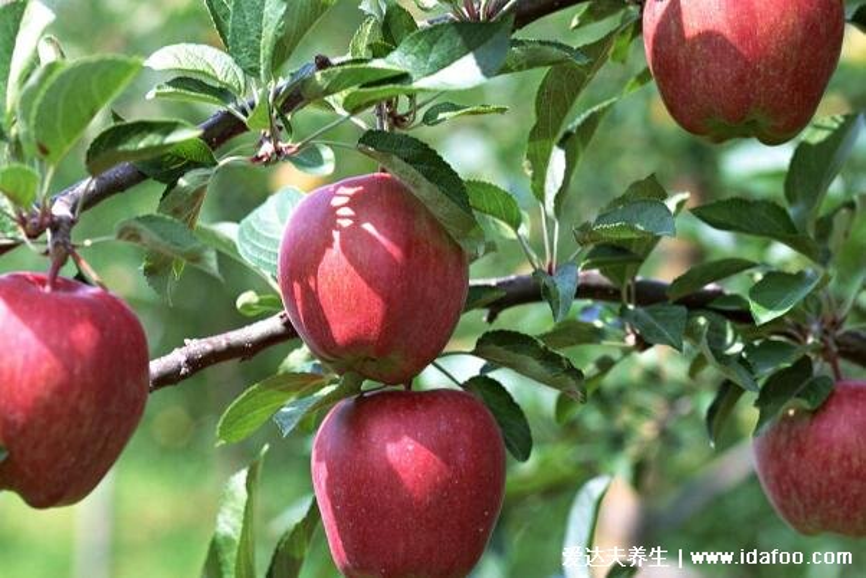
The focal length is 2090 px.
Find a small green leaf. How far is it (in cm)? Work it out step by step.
Pixel: (558, 111)
Endpoints: (532, 191), (609, 33)
Span in the image = √((609 - 532)² + (191 - 33)²) = 176 px
Actual span ≈ 7.5 cm
Distance = focal length · actual span / span in the image = 2090 · 7.5 / 176 = 89.1 cm
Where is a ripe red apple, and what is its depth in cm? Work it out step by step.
Pixel: (371, 278)
Endpoints: (330, 186), (415, 374)
Span in the image = √((415 - 330)² + (374 - 186)²) = 206 px
Actual span ≈ 7.6 cm
Distance = focal length · actual span / span in the image = 2090 · 7.6 / 206 = 77.1 cm
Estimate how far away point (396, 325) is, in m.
0.772
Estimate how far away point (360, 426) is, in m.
0.811
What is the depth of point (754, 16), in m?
0.819
